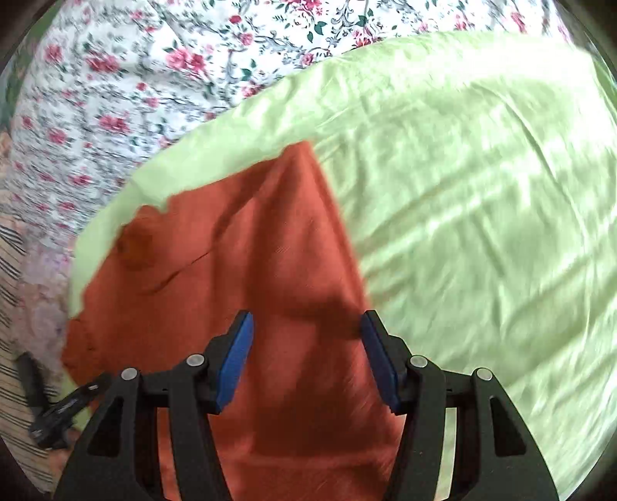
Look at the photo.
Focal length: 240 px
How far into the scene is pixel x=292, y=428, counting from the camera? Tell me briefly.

The photo places pixel x=292, y=428 at a depth of 11.6 centimeters.

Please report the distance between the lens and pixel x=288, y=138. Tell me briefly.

Pixel x=288, y=138 is at a depth of 20.6 centimeters.

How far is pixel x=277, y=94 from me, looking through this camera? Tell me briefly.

Pixel x=277, y=94 is at a depth of 20.7 centimeters.

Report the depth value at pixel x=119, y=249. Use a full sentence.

From the viewpoint of this photo, pixel x=119, y=249 is 24.5 centimeters away.

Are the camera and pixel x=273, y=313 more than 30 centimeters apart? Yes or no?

No.

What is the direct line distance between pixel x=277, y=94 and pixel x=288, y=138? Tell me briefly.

Pixel x=277, y=94 and pixel x=288, y=138 sit about 5.9 centimeters from each other.

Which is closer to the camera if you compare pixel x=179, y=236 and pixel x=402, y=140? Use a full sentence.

In this photo, of pixel x=179, y=236 and pixel x=402, y=140, the one closer to the camera is pixel x=402, y=140.

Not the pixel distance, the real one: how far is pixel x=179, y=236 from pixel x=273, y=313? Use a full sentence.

The vector from pixel x=179, y=236 to pixel x=273, y=313 has a length of 12.6 centimeters.

